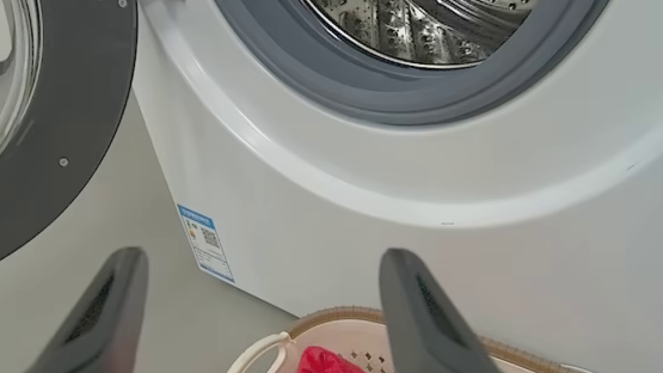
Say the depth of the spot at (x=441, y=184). ~0.467 m
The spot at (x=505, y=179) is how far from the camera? ~0.429 m
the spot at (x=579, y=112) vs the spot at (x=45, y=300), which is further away The spot at (x=45, y=300)
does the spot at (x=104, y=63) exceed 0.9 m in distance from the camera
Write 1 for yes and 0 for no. 0
